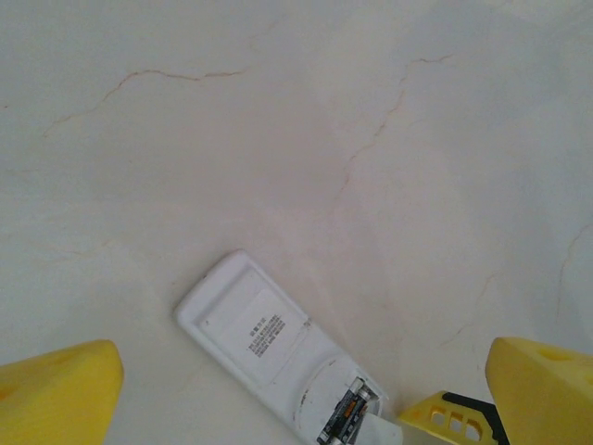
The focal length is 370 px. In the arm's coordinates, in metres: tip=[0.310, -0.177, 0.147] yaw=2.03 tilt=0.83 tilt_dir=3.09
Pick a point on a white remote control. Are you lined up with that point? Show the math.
White remote control: pixel (264, 342)
Going straight down, the gripper lands at: (200, 336)
Offset right in the picture: about 0.036 m
Offset up in the picture: about -0.004 m
Picture right, in the arm's axes = (cos(yaw), sin(yaw)) = (cos(2.03), sin(2.03)) = (-0.443, 0.896)
Picture up, in the arm's axes = (-sin(yaw), cos(yaw)) = (-0.896, -0.443)
Move = offset right * picture right + offset up * picture up = 0.036 * (-0.443, 0.896) + (-0.004) * (-0.896, -0.443) = (-0.012, 0.034) m
Goal = tip + move = (0.310, -0.177) + (-0.012, 0.034) = (0.298, -0.143) m
Distance to move = sqrt((-0.012)^2 + 0.034^2) = 0.036 m
Lined up (within 0.02 m)? 0.036 >= 0.02, so no
